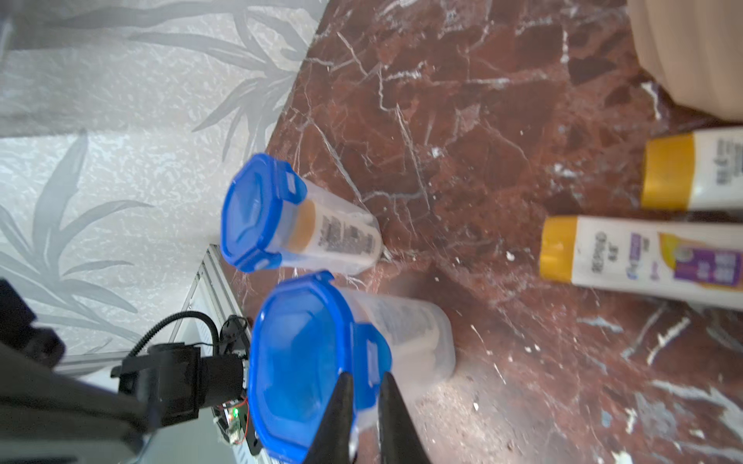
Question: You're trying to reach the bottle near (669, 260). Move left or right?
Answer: Pretty sure it's right.

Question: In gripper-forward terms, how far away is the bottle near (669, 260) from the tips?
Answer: 6.0 centimeters along the approach axis.

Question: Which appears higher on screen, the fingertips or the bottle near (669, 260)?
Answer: The bottle near (669, 260) is higher in the 2D image.

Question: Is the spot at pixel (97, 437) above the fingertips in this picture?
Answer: No.

